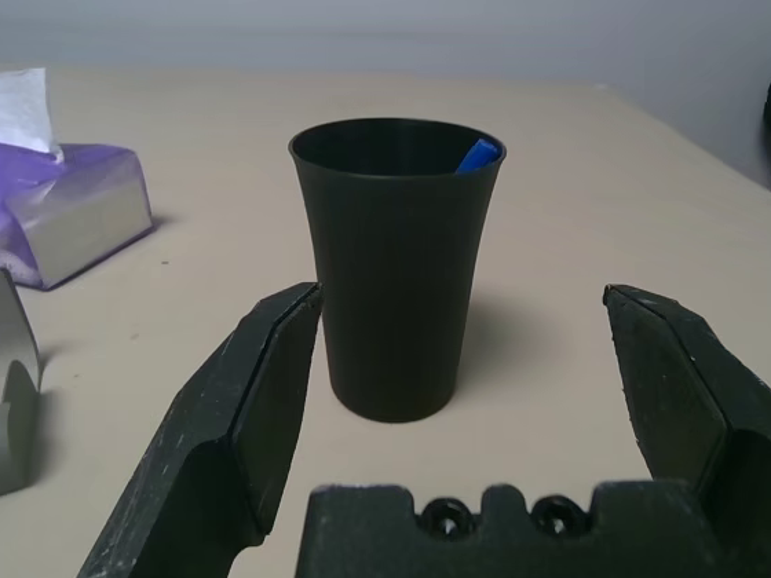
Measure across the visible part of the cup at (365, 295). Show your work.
Actual size ≈ 13.0 cm
Endpoints: (342, 402), (404, 119)
Size in the image = √((404 − 342)² + (402 − 119)²) = 290 px
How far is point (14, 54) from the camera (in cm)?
141.1
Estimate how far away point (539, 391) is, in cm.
25.4
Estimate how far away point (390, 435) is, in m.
0.227
